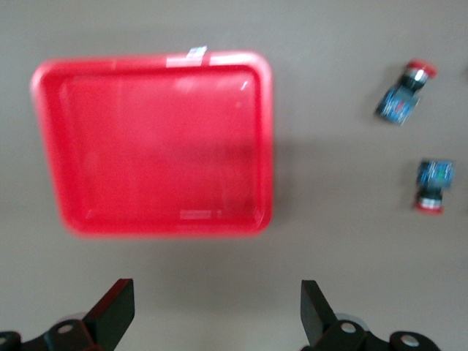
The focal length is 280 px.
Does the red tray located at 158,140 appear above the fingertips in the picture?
yes
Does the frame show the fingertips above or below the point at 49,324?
above
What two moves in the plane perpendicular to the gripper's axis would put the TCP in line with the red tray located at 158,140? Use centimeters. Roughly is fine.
left 11 cm, then up 10 cm
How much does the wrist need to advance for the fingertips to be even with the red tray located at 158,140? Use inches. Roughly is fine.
11 in
